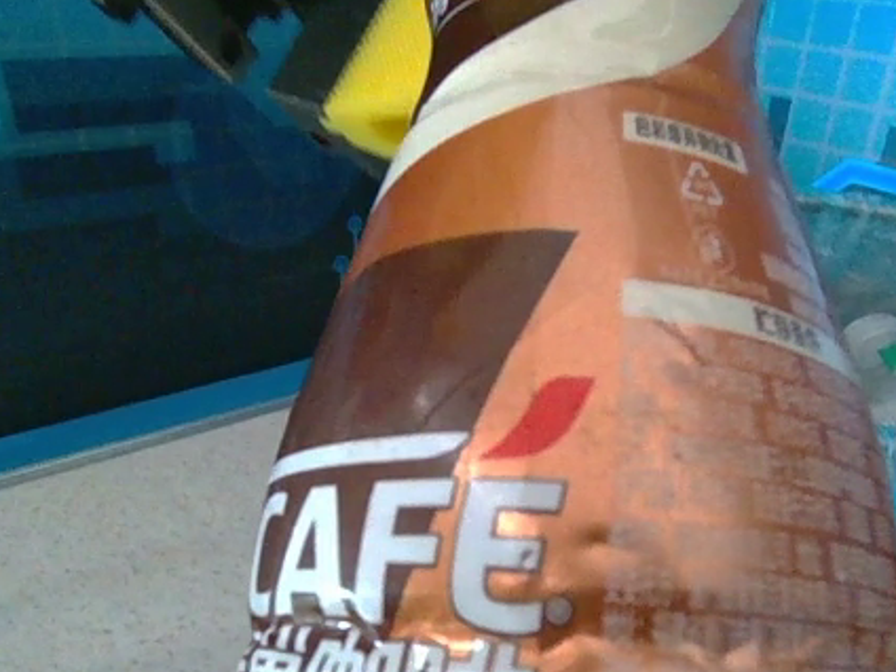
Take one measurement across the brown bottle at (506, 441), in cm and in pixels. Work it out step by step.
True size ≈ 4.7 cm
Edge pixels: (282, 441), (878, 441)
Size in pixels = 878 - 282 = 596 px
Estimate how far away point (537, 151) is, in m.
0.064
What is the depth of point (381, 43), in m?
0.151
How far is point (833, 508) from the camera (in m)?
0.057
